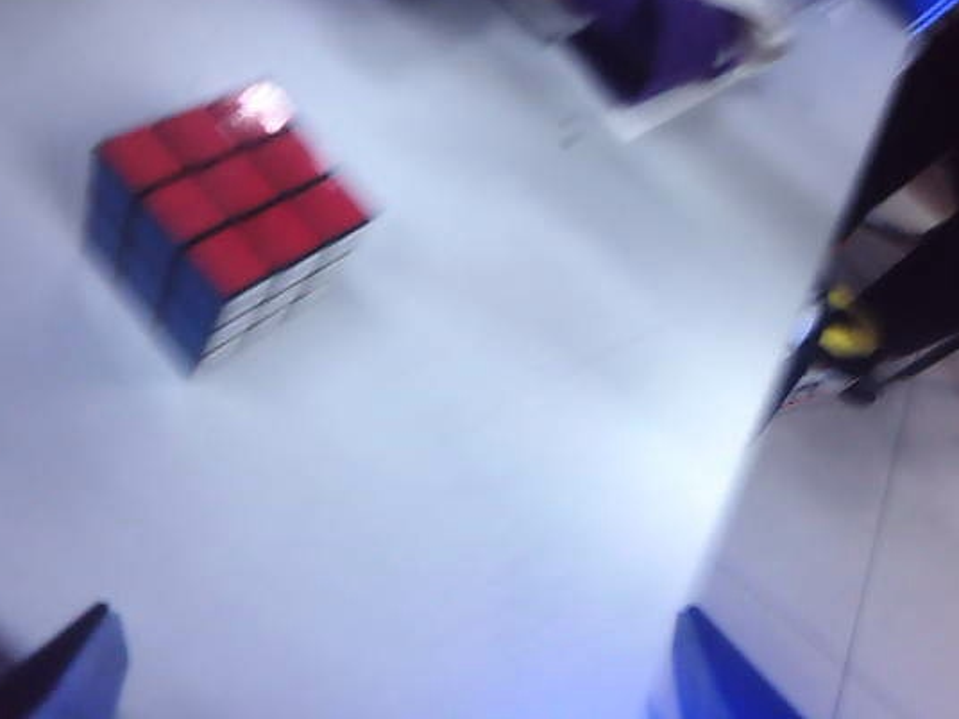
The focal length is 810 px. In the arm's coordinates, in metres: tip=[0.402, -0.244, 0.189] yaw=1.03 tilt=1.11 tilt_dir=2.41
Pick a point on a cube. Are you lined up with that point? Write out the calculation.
Cube: pixel (220, 219)
Where the gripper would land if lowered straight down: below the image
Error right in the image: about -0.029 m
Error up in the image: about 0.119 m
Image right, in the arm's axes = (cos(yaw), sin(yaw)) = (cos(1.03), sin(1.03)) = (0.515, 0.857)
Image up, in the arm's axes = (-sin(yaw), cos(yaw)) = (-0.857, 0.515)
Move = error right * image right + error up * image up = -0.029 * (0.515, 0.857) + 0.119 * (-0.857, 0.515) = (-0.117, 0.036) m
Goal = tip + move = (0.402, -0.244) + (-0.117, 0.036) = (0.285, -0.208) m
Distance to move = sqrt((-0.117)^2 + 0.036^2) = 0.122 m
Lined up (within 0.02 m)? 0.122 >= 0.02, so no
